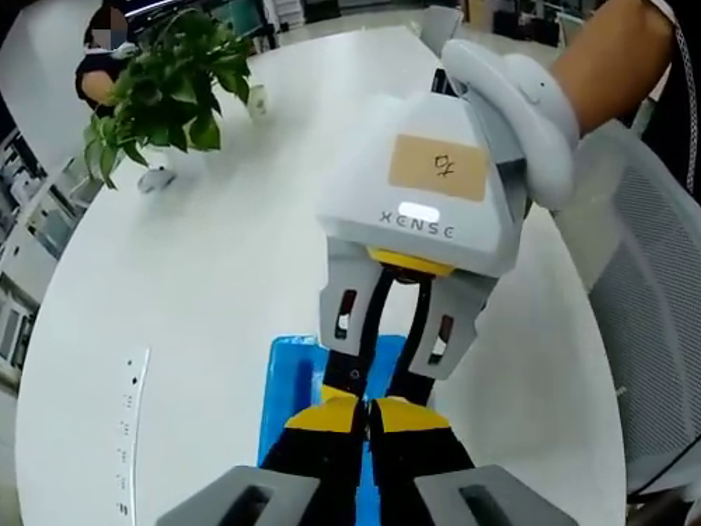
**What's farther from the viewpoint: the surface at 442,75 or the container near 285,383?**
It would be the container near 285,383.

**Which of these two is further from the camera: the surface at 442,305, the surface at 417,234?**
The surface at 442,305 is further away.

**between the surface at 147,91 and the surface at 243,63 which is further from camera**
Looks like the surface at 243,63.

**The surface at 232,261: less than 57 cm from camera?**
yes

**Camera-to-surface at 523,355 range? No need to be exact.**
Around 25 cm.

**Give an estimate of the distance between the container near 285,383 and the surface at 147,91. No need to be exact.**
Roughly 50 cm in a straight line.

